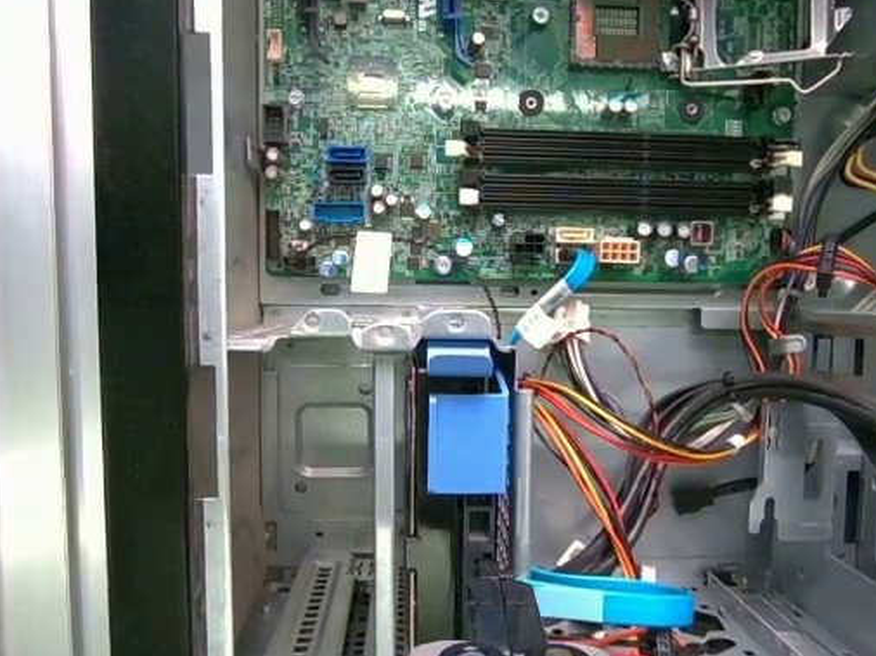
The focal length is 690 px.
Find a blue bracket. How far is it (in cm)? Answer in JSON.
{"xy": [466, 424], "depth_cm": 17.7}
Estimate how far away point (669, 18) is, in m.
0.310
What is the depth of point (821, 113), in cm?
33.0
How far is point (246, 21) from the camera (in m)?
0.285
